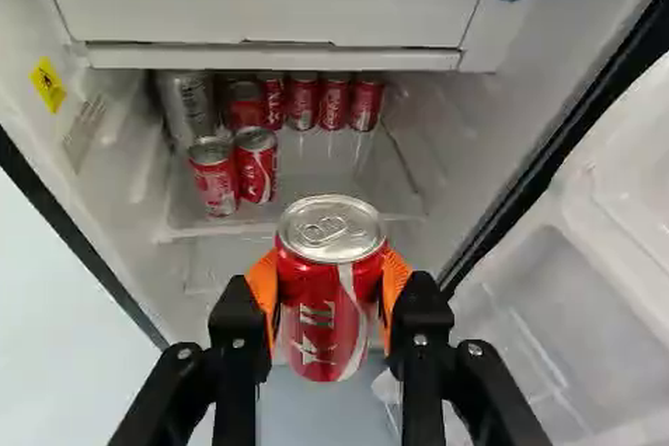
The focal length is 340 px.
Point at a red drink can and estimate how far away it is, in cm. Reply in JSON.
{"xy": [331, 236], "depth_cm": 15.6}
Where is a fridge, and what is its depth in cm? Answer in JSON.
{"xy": [556, 11], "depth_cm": 27.6}
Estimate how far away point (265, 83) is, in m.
0.54
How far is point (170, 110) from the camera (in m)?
0.46
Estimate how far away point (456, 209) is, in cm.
44.7
